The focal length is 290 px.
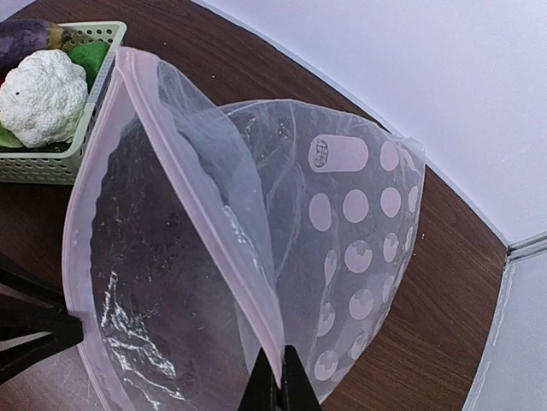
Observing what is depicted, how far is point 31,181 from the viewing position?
0.841 feet

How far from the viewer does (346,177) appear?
38.7cm

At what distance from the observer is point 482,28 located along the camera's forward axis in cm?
26.9

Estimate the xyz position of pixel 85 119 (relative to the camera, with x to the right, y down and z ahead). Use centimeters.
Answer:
(-18.5, -8.1, 22.8)

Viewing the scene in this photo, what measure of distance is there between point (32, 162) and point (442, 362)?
0.56 metres

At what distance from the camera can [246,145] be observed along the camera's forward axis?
358mm

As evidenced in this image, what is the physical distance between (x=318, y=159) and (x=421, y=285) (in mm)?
228

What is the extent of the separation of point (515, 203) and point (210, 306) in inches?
21.11

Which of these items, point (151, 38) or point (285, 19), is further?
point (285, 19)

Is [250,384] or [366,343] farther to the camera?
[366,343]

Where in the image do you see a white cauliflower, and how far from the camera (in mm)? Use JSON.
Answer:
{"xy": [40, 96], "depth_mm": 202}

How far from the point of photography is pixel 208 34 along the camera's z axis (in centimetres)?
42.5

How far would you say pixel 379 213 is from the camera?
1.250ft

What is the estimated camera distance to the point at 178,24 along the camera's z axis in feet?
1.37

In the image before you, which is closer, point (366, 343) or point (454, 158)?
point (366, 343)

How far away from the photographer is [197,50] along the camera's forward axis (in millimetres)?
405

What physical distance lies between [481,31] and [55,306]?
1.695 ft

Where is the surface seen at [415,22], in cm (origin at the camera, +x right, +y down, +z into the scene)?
(19.4, -25.5, 32.2)
